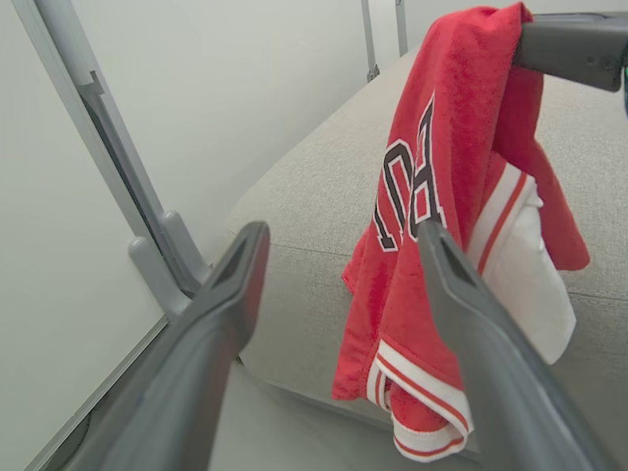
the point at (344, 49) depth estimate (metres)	1.207
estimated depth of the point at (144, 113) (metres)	0.660
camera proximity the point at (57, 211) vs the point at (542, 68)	point at (542, 68)
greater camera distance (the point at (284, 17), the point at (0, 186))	point at (284, 17)
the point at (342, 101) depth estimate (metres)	1.245
